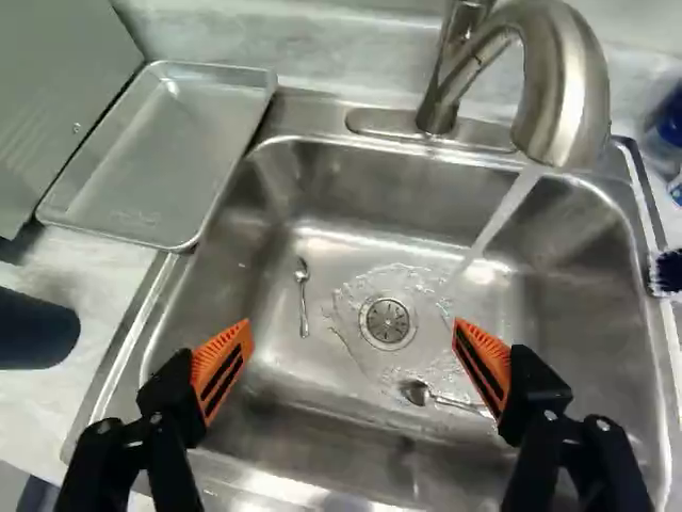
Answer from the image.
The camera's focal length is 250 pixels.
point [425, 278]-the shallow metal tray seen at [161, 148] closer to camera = shallow metal tray seen at [161, 148]
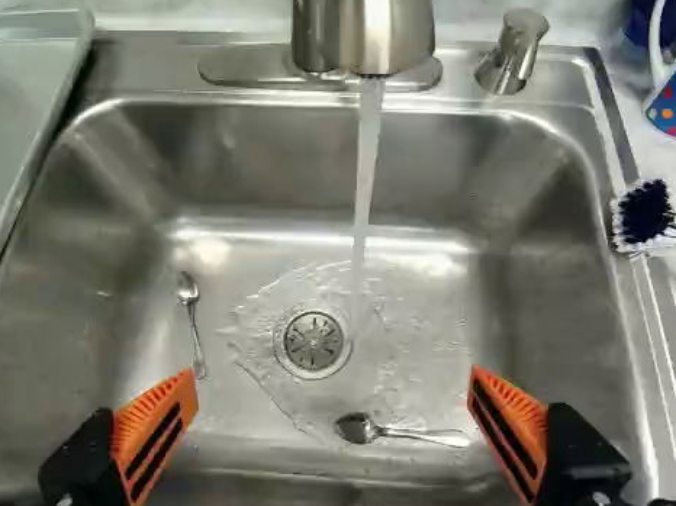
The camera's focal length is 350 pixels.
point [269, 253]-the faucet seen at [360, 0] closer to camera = faucet seen at [360, 0]
